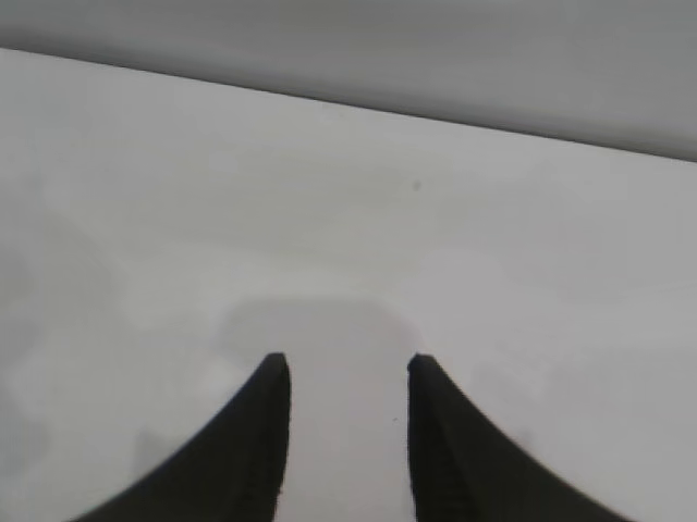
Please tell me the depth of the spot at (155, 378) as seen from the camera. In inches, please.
9
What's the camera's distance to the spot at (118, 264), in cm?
25
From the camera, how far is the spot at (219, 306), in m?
0.25
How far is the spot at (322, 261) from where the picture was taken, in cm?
26
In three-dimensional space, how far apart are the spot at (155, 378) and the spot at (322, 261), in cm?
9
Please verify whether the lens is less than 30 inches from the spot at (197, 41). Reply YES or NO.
YES
